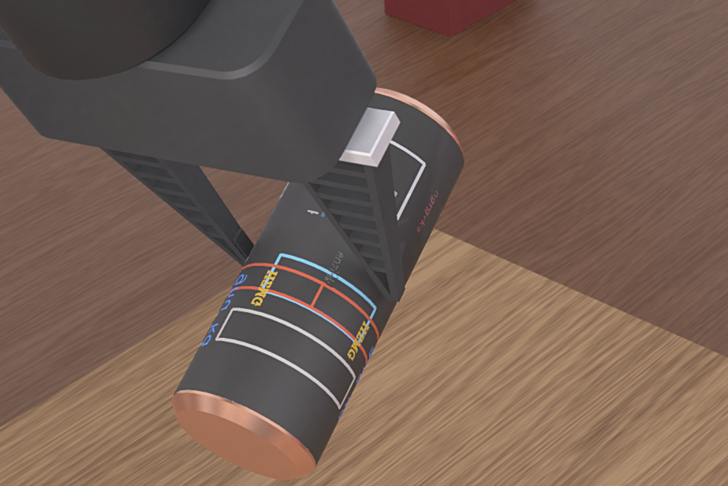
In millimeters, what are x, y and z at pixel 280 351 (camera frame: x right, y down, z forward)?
(-27, 35, 562)

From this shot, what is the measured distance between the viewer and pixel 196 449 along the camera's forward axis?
0.989 meters

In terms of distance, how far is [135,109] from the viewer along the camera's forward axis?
0.498 metres

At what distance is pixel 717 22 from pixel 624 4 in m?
0.192

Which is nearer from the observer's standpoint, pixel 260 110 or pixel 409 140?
pixel 260 110

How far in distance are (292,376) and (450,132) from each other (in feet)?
0.358

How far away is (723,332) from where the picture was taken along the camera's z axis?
248.0 cm

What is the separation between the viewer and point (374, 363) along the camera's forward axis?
3.444 ft

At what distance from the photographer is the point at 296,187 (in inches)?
23.53

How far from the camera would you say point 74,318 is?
2.587 meters

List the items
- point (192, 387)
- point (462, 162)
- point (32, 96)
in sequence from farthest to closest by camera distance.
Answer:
point (462, 162)
point (192, 387)
point (32, 96)

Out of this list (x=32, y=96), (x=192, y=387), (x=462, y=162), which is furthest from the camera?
(x=462, y=162)

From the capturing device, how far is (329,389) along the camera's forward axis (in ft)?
1.865

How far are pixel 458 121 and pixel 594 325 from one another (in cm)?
198.5

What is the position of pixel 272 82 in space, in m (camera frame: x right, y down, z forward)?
(-0.024, -0.043, 0.461)

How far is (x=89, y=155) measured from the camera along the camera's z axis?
3.002 m

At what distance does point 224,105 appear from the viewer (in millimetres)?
471

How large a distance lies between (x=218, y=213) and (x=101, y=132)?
79mm

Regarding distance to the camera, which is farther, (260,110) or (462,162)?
(462,162)

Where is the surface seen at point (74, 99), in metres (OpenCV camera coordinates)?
(-0.085, -0.042, 0.510)

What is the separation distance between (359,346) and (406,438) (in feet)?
1.368

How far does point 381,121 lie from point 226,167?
0.156 ft

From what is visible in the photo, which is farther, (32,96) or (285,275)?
(285,275)
